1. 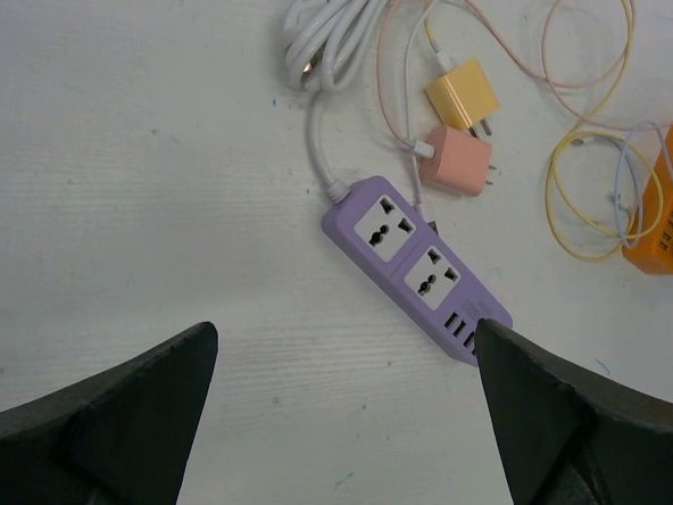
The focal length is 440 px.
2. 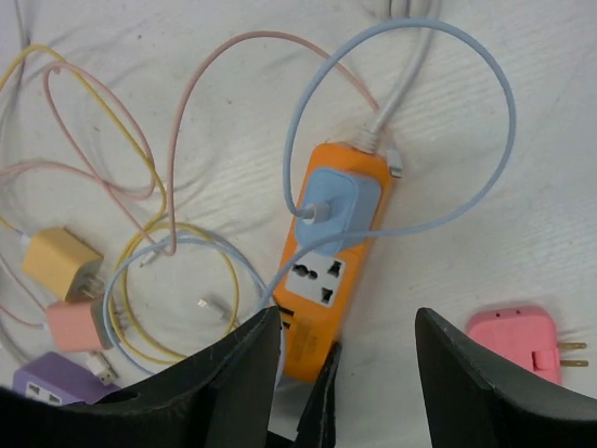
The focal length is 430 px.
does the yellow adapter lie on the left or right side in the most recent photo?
left
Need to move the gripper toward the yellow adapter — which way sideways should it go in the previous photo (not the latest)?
right
